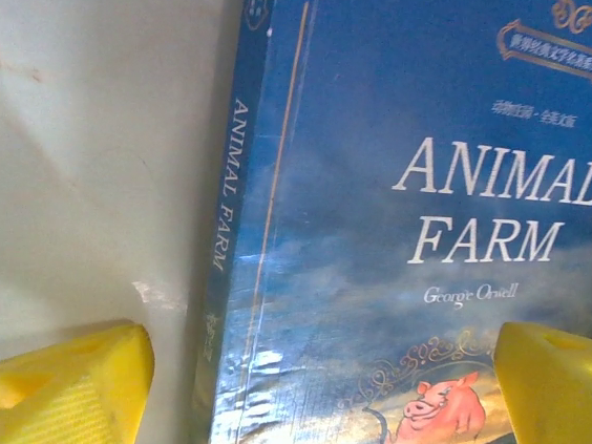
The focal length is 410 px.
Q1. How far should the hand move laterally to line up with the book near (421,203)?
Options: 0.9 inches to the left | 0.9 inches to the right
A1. 0.9 inches to the right

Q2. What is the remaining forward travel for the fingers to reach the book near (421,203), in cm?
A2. 1.5 centimetres

